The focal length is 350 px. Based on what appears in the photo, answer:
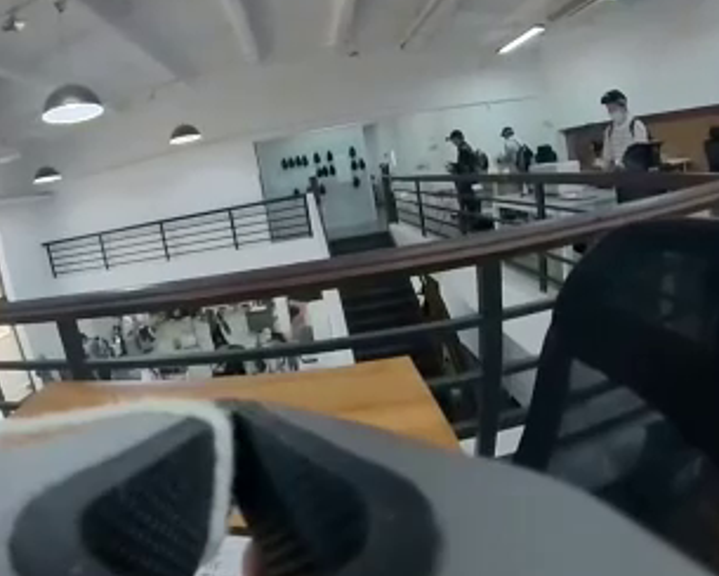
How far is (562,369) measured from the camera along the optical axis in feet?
1.507

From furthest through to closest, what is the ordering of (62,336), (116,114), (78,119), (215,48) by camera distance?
1. (116,114)
2. (215,48)
3. (78,119)
4. (62,336)

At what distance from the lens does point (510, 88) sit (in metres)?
6.378

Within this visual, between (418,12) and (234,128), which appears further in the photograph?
(234,128)

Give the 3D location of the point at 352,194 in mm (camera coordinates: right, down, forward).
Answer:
(-93, -1816, 6991)

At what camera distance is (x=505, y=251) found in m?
0.963

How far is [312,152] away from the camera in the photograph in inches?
257.80

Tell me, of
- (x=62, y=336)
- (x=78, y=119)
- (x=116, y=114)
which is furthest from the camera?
(x=116, y=114)

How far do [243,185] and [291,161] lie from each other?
1.040 m

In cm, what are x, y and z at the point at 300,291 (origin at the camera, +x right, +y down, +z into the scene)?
(-14.9, 1.1, 92.1)

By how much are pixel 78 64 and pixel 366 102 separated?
192.66 inches

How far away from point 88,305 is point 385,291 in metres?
5.185

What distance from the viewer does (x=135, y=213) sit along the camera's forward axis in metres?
5.999

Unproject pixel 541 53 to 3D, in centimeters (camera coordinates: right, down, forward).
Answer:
(382.3, -429.7, 618.4)

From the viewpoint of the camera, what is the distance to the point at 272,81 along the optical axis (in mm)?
5692

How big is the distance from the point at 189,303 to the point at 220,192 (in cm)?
606.5

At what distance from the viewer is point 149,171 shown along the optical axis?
578.6cm

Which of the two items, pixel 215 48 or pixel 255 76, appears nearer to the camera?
pixel 215 48

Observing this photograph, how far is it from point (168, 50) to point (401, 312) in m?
5.336

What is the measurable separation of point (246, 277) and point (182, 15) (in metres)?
4.405

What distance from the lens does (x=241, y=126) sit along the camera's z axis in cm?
584.7

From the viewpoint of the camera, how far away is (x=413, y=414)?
2.274 ft

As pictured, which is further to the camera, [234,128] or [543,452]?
[234,128]
